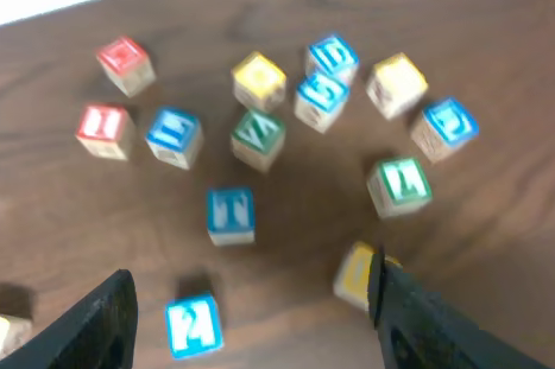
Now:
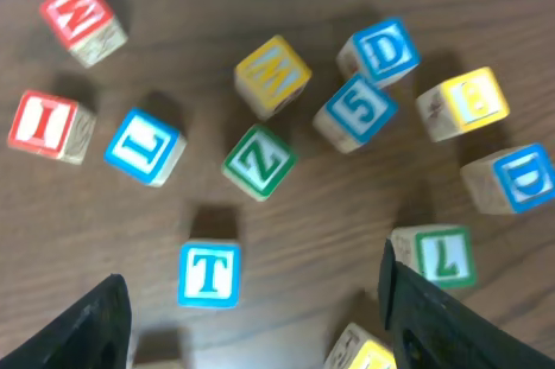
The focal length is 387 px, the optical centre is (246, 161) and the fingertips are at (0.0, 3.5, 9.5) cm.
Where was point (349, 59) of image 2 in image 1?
[311, 65]
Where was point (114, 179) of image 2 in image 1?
[151, 169]
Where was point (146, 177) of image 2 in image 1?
[178, 150]
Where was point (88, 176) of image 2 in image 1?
[131, 169]
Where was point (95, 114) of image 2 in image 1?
[136, 124]
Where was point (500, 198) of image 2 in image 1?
[438, 140]
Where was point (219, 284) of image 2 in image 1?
[239, 217]
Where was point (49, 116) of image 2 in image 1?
[106, 119]
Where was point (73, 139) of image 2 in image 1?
[123, 134]
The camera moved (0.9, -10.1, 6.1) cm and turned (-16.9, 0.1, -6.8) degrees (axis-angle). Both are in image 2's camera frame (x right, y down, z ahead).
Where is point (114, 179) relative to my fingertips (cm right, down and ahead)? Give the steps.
Match in image 1: (151, 169)
Lens distortion: small
Corrected for the turn = (151, 169) rotated by (16.9, -0.1, 6.8) degrees = (153, 40)
Shift in y = 40 - 179 = -139 px
Pixels from centre = 40 - 161 = -121 px
Depth = (focal length * move down - pixels from centre * move ahead) / shift = (387 * (-10.1) - (-121) * 6.1) / (-139) = (-3908.7 - (-738.1)) / (-139) = -3170.6 / (-139) = 22.8 cm
Right of the camera = (x - centre x) * depth / focal length = (114 - 246) * 22.8 / 387 = -7.8 cm
Down from the camera = (y - centre y) * depth / focal length = (179 - 161) * 22.8 / 387 = 1.1 cm
From the fingertips = (right, down, depth) - fingertips = (-7.8, 1.1, 22.8) - (0.0, 3.5, 9.5) = (-7.8, -2.4, 13.3) cm
If I closed now, would that point be between the fingertips? no
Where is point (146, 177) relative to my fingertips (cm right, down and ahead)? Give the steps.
Match in image 1: (178, 150)
Lens distortion: small
Corrected for the turn = (178, 150) rotated by (16.9, -0.1, 6.8) degrees = (182, 23)
Shift in y = 23 - 177 = -154 px
Pixels from centre = 23 - 161 = -138 px
Depth = (focal length * move down - pixels from centre * move ahead) / shift = (387 * (-10.1) - (-138) * 6.1) / (-154) = (-3908.7 - (-841.8)) / (-154) = -3066.9 / (-154) = 19.9 cm
Right of the camera = (x - centre x) * depth / focal length = (146 - 246) * 19.9 / 387 = -5.1 cm
Down from the camera = (y - centre y) * depth / focal length = (177 - 161) * 19.9 / 387 = 0.8 cm
From the fingertips = (right, down, depth) - fingertips = (-5.1, 0.8, 19.9) - (0.0, 3.5, 9.5) = (-5.1, -2.7, 10.4) cm
If I closed now, would that point be between the fingertips? no
